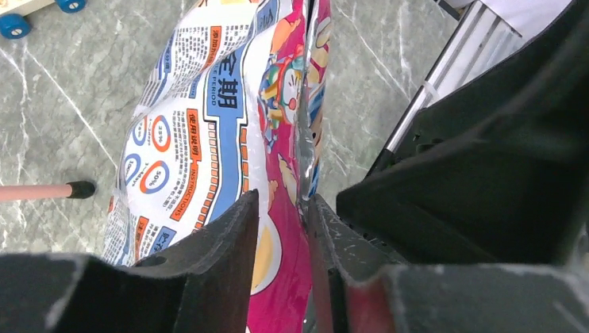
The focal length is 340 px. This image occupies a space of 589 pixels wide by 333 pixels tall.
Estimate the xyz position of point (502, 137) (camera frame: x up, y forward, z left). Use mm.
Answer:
(7, 86, -53)

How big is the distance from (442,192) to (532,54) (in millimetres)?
96

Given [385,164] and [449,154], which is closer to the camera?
[449,154]

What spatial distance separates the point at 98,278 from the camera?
0.116 ft

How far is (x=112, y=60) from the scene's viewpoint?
39.4 cm

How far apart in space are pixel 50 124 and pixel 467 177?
16.91 inches

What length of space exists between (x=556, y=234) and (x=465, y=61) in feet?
1.571

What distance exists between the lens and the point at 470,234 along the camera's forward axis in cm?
11.1

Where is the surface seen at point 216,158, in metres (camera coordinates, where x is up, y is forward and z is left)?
(0.005, 0.190, 0.043)

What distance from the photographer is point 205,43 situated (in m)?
0.261

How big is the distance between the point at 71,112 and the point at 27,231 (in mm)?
138

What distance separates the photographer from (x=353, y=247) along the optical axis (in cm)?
8.7

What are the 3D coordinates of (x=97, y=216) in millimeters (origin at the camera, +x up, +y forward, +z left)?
(-57, 388, 223)

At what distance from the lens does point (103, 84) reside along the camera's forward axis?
1.285 ft

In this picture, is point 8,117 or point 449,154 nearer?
point 449,154

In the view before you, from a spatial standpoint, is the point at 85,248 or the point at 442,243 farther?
the point at 85,248

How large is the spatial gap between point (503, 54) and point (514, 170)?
20.63 inches

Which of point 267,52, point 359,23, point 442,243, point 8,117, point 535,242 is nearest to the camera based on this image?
point 535,242

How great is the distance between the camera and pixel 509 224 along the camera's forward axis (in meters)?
0.099

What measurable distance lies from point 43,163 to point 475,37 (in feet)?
1.947

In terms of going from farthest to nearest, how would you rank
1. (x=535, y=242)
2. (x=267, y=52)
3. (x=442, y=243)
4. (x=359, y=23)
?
1. (x=359, y=23)
2. (x=267, y=52)
3. (x=442, y=243)
4. (x=535, y=242)

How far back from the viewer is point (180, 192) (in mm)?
204

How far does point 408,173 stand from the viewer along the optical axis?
0.378 ft
